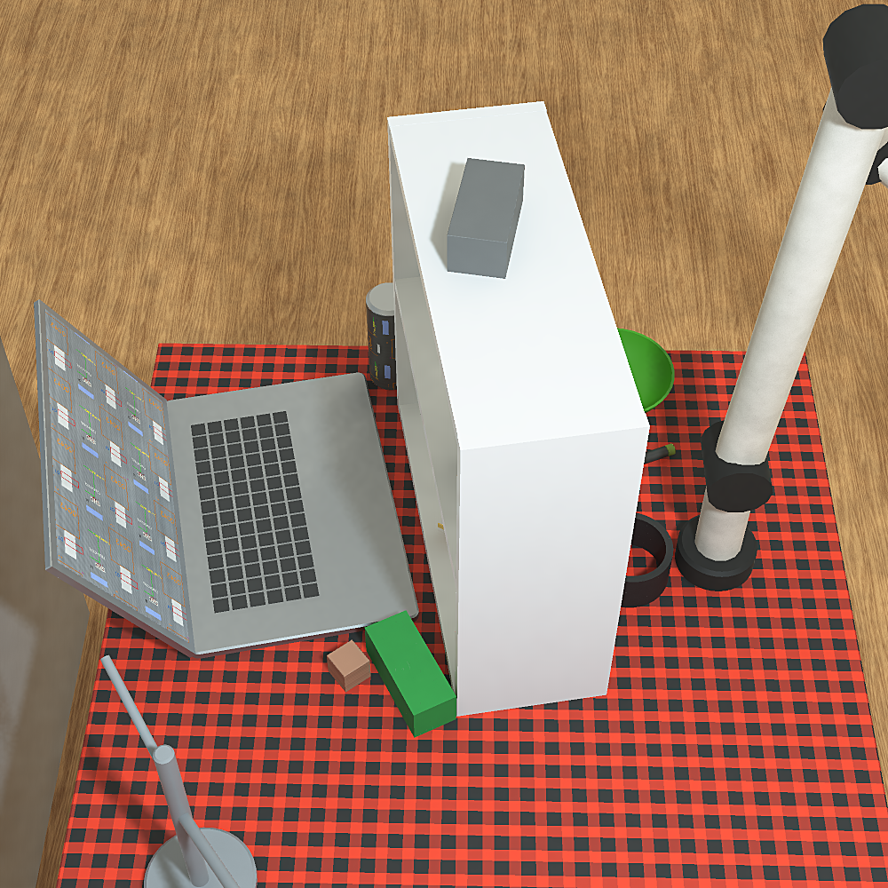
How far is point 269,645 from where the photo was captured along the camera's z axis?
5.208 feet

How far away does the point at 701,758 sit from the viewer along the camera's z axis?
4.954ft

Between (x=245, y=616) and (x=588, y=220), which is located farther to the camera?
(x=588, y=220)

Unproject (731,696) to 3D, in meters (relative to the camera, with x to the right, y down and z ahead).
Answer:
(0.292, 0.257, 1.555)

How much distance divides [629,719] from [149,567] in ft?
1.682

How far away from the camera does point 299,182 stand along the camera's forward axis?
2.999 m

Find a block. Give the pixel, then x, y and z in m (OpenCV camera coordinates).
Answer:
[348,665], at (-0.096, 0.223, 1.541)

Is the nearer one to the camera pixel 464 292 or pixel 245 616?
pixel 464 292

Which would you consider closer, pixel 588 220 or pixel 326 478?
pixel 326 478

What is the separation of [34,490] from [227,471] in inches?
17.30

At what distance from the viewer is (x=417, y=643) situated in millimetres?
1543

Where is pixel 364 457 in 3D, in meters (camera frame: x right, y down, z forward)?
(-0.090, 0.016, 1.739)

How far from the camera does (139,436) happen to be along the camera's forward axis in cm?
169.0

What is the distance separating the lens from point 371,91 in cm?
318.3

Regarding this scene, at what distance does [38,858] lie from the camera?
6.854 feet

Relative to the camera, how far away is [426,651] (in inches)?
60.51

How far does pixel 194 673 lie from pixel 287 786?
6.47 inches

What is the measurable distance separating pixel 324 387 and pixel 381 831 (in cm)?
56.3
